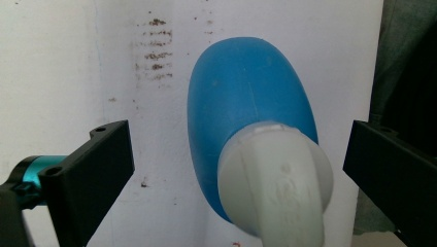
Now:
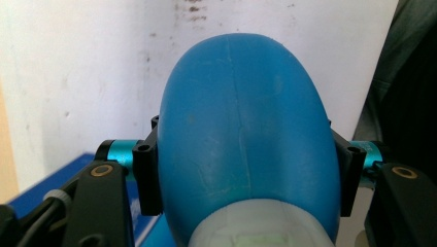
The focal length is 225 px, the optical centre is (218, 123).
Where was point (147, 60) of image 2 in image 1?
hidden
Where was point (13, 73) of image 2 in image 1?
out of view
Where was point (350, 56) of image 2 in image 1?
[340, 98]
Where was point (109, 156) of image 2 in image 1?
on the gripper
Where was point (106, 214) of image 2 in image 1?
on the gripper
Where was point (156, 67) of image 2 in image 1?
hidden
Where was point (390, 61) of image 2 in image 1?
[376, 92]
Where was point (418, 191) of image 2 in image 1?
on the gripper
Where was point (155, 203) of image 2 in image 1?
on the gripper
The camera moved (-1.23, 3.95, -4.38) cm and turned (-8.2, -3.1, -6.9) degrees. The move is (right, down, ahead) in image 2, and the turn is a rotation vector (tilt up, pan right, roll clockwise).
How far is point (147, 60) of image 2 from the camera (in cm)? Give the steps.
Same point in image 1: hidden, so can't triangulate
Estimated depth ≈ 28.9 cm
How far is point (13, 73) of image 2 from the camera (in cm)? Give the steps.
Same point in image 1: out of view, so can't triangulate
Estimated depth ≈ 30.2 cm
